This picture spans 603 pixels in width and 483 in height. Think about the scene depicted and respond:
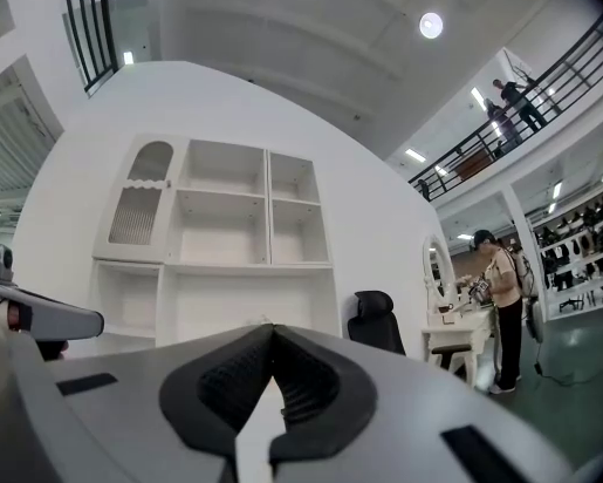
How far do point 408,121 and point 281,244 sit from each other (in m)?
4.876

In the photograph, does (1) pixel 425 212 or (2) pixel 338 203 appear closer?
(2) pixel 338 203

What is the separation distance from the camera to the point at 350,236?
119.5cm

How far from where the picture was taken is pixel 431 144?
3.954 m

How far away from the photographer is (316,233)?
0.892 metres

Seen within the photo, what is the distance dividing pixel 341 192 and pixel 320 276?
71.9cm

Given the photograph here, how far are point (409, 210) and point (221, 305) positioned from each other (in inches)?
71.01

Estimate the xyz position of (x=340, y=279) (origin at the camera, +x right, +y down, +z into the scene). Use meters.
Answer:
(0.232, 0.226, 1.049)

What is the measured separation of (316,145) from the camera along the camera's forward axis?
1.407 metres

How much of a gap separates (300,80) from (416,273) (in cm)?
445.3

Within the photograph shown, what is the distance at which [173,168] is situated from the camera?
62.8 cm

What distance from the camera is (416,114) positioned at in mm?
3425

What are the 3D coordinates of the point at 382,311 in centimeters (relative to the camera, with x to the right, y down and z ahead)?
(49.2, 41.4, 100.0)

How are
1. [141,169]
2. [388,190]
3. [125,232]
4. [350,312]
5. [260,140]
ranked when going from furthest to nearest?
[388,190] → [260,140] → [350,312] → [141,169] → [125,232]

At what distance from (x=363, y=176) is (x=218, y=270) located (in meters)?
1.409

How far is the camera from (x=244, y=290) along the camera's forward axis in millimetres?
833

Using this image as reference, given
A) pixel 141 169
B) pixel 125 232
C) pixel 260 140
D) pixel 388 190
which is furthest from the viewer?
pixel 388 190

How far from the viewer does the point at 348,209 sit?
4.188 ft

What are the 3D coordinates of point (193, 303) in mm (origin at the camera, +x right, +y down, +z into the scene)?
(-497, 290, 713)

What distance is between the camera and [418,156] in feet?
14.528

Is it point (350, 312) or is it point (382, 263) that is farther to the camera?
point (382, 263)

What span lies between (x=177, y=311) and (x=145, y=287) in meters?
0.193

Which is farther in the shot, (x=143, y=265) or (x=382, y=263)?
(x=382, y=263)
